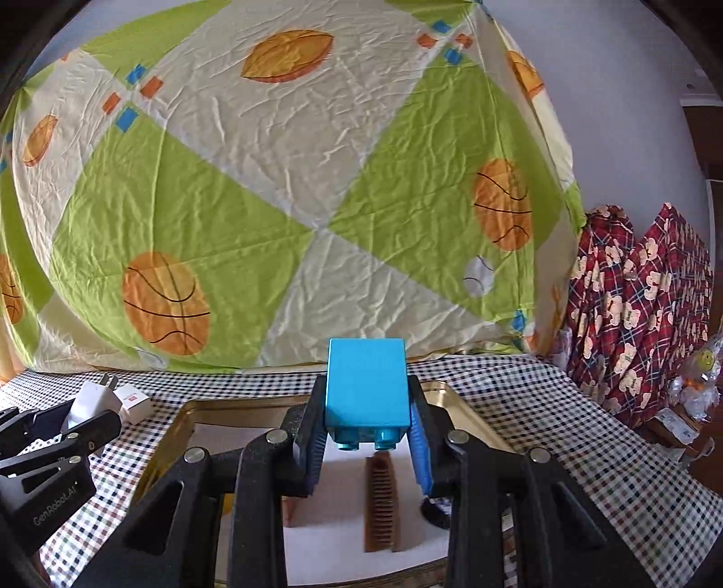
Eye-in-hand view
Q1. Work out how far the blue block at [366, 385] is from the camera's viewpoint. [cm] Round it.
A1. Close to 10 centimeters.

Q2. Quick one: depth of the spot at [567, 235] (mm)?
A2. It's about 487 millimeters away.

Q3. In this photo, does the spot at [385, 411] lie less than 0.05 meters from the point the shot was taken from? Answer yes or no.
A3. no

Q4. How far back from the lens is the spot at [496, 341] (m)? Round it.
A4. 0.46 meters or so.

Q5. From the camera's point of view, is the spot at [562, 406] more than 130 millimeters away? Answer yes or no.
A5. yes

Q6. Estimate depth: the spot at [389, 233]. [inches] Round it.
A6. The depth is 15 inches.

